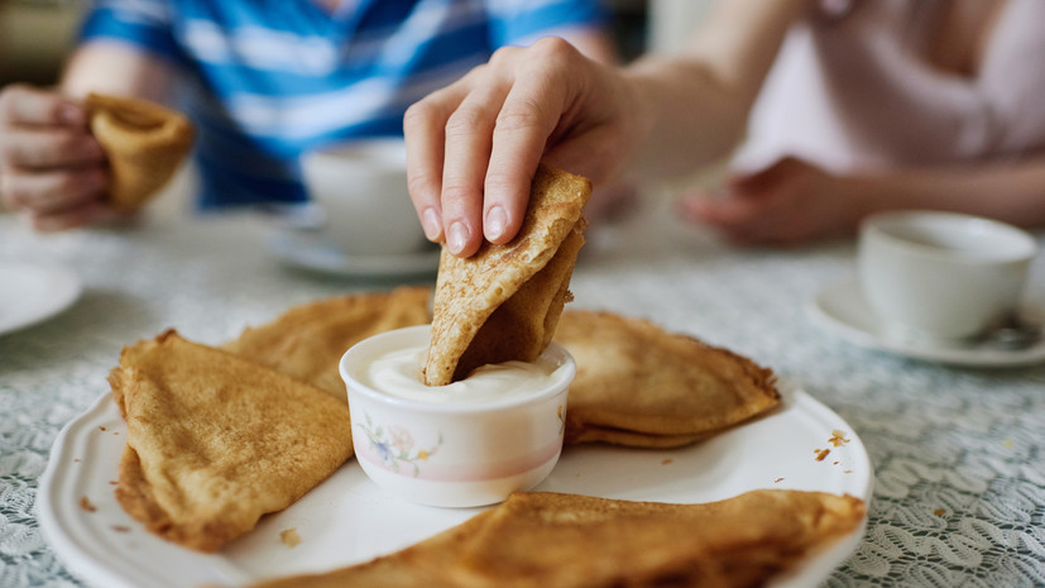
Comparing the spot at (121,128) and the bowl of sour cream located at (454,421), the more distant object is the spot at (121,128).
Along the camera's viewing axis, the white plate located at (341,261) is 25.4 inches out.
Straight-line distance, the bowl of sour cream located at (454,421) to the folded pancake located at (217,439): 3.8 inches.
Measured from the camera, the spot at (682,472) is 15.7 inches away.
